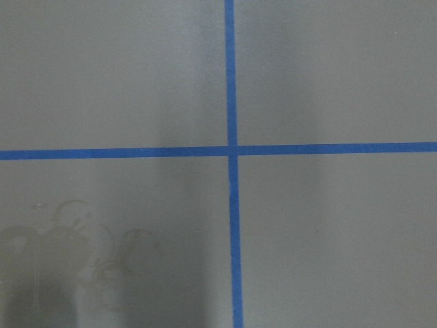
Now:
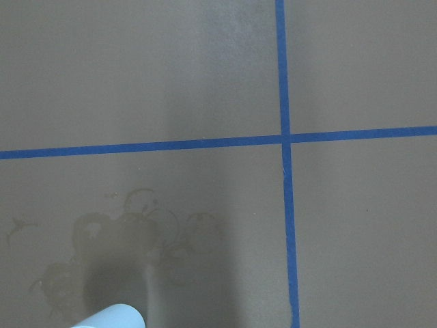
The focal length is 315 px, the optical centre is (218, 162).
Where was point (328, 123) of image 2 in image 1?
[278, 134]
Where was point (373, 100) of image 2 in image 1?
[326, 112]
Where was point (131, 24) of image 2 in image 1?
[70, 20]
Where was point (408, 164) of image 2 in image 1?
[361, 181]
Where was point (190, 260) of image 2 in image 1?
[124, 281]
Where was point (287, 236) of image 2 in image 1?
[231, 257]
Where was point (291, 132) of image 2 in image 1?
[239, 143]
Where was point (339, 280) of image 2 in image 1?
[286, 305]
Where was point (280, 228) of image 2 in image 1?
[223, 247]
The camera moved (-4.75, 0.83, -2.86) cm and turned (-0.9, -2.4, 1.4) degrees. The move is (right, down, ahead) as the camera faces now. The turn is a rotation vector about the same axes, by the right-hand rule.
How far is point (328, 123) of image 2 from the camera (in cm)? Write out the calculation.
In image 1: (278, 134)
Lens distortion: small
Corrected for the turn = (278, 134) rotated by (0.9, 2.4, -1.4) degrees = (291, 127)
Parallax in x = 291 - 328 = -37 px
Pixels from centre = 291 - 218 = 73 px
Depth = (focal length · move right - pixels from centre · move ahead) / parallax = (315 · (-4.75) - 73 · (-2.86)) / (-37) = (-1496.25 - (-208.78)) / (-37) = -1287.47 / (-37) = 34.8 cm
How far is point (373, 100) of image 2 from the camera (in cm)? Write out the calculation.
In image 1: (326, 112)
Lens distortion: small
Corrected for the turn = (326, 112) rotated by (0.9, 2.4, -1.4) degrees = (340, 103)
Parallax in x = 340 - 373 = -33 px
Pixels from centre = 340 - 218 = 122 px
Depth = (focal length · move right - pixels from centre · move ahead) / parallax = (315 · (-4.75) - 122 · (-2.86)) / (-33) = (-1496.25 - (-348.92)) / (-33) = -1147.33 / (-33) = 34.8 cm
